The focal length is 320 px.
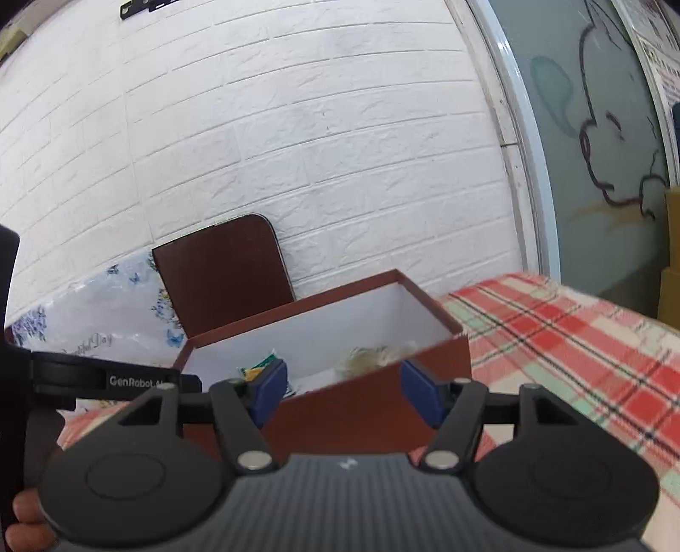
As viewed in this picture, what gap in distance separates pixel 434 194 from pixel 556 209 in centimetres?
29.3

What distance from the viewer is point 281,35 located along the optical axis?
39.9 cm

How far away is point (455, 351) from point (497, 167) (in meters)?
0.475

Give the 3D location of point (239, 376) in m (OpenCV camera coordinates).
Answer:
(-0.135, 0.103, 0.369)

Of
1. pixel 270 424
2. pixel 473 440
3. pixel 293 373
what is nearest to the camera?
pixel 473 440

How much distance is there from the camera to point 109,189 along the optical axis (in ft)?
1.329

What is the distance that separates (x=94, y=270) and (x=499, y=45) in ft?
2.880

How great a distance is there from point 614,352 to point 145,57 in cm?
80.8

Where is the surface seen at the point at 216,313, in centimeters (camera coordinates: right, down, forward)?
(-20.8, 3.1, 47.2)

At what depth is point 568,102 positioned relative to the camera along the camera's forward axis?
19.66 inches

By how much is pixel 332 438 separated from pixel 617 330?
32.7cm

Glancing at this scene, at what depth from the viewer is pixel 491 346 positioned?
342 millimetres

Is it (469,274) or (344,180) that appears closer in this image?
(344,180)

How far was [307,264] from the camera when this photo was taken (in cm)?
50.5

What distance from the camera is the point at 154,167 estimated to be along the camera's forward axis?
0.417 metres

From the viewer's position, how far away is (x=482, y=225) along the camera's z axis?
0.550 meters

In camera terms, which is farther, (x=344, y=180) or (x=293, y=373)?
(x=344, y=180)

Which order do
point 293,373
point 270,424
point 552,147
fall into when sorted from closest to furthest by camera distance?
point 270,424 → point 293,373 → point 552,147

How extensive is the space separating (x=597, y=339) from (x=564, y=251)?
0.401 meters

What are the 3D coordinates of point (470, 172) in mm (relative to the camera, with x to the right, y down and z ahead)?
(225, -223, 521)

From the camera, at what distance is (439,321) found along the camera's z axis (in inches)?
10.13

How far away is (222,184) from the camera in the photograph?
44.9 cm

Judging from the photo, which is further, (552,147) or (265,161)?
(552,147)
